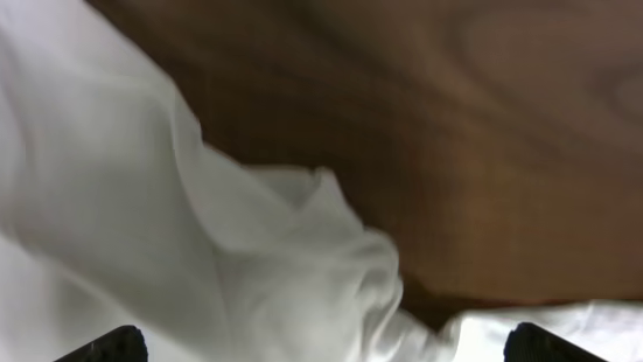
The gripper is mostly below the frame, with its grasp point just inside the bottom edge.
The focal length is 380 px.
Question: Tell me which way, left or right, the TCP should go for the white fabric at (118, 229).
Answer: Left!

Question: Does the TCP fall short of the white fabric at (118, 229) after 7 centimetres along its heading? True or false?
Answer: false

